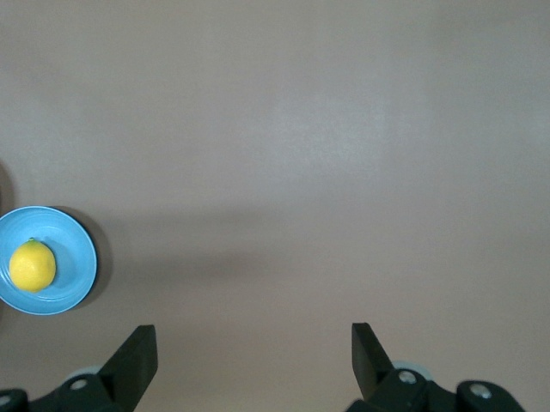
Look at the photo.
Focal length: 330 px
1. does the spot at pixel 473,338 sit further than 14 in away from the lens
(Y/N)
Y.
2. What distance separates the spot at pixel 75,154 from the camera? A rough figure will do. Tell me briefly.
Around 23 in.
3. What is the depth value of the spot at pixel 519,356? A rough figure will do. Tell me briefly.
Its depth is about 25 in.
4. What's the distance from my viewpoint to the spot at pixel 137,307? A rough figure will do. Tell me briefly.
I'd say 24 in.
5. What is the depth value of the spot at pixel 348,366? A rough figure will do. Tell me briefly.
It's roughly 25 in from the lens.
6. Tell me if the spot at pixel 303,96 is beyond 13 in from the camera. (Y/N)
Y.
